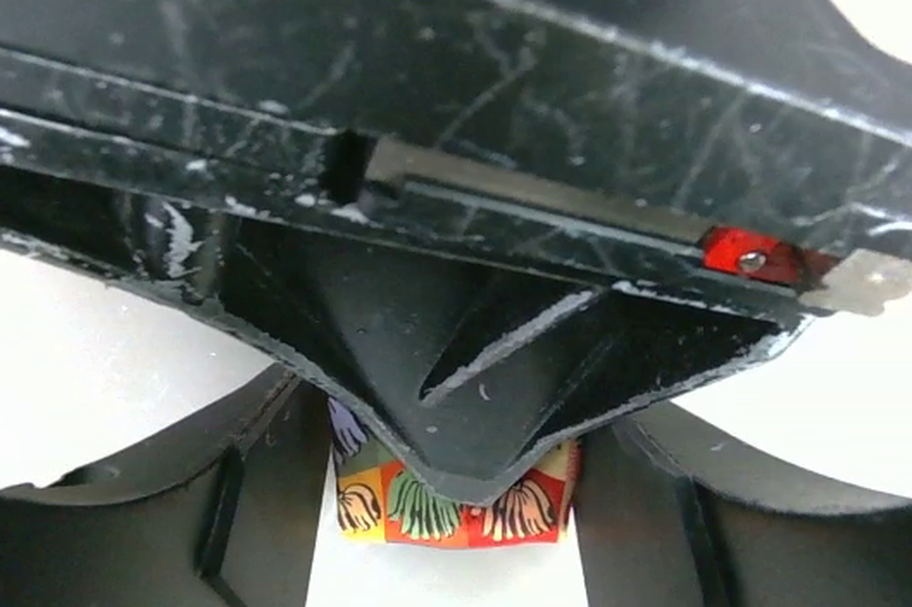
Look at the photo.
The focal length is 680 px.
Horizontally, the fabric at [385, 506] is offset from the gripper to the left.
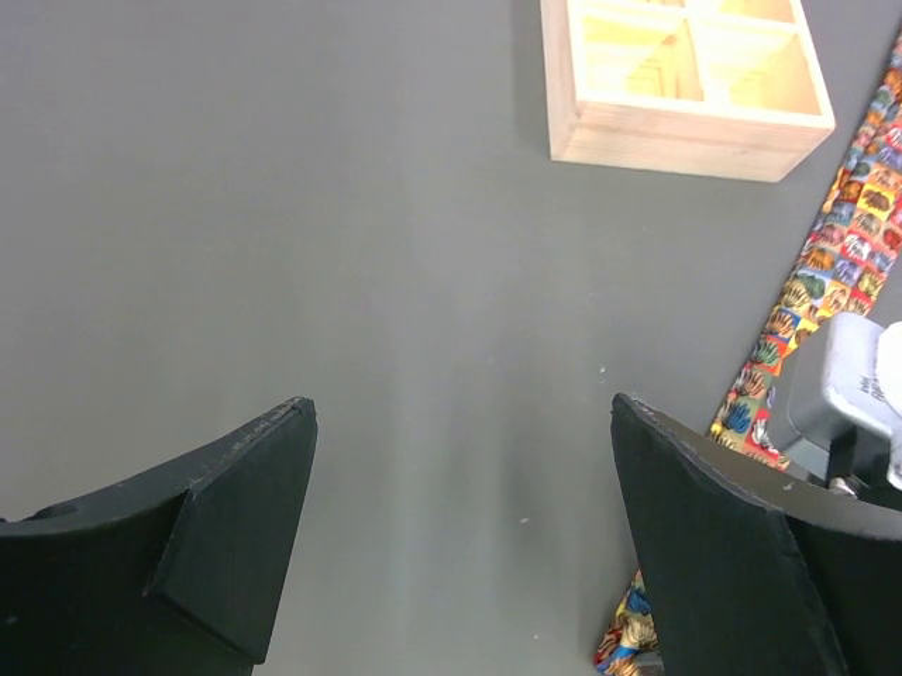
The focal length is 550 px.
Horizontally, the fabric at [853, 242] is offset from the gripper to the right.
